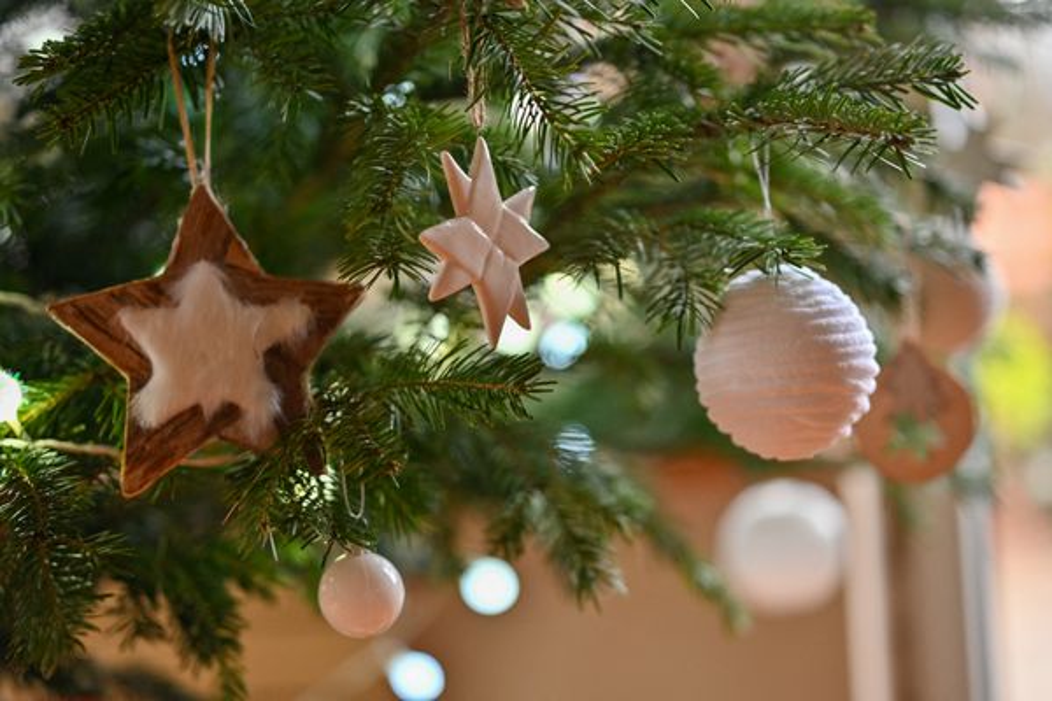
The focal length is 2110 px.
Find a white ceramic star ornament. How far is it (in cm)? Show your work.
Position in the image: (484, 242)
Endpoints: (476, 142), (495, 346)
Apparent size = sqrt((495 - 476)**2 + (346 - 142)**2) = 205 px
Physical size ~ 7.8 cm
Distance = focal length * physical size / apparent size = 2110 * 7.8 / 205 = 80.3 cm
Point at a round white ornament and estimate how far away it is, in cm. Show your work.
Position in the image: (786, 365)
Endpoints: (775, 458), (796, 269)
Apparent size = sqrt((796 - 775)**2 + (458 - 269)**2) = 190 px
Physical size ~ 7.6 cm
Distance = focal length * physical size / apparent size = 2110 * 7.6 / 190 = 84.4 cm
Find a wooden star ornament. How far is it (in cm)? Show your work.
Position in the image: (207, 346)
Endpoints: (123, 454), (288, 279)
Apparent size = sqrt((288 - 123)**2 + (454 - 279)**2) = 241 px
Physical size ~ 9.2 cm
Distance = focal length * physical size / apparent size = 2110 * 9.2 / 241 = 80.5 cm
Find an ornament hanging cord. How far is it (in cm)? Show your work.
Position in the image: (184, 116)
Endpoints: (170, 32), (200, 183)
Apparent size = sqrt((200 - 170)**2 + (183 - 32)**2) = 154 px
Physical size ~ 6.1 cm
Distance = focal length * physical size / apparent size = 2110 * 6.1 / 154 = 83.6 cm
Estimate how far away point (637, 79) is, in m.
0.91
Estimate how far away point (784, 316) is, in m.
0.84
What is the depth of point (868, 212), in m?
0.96
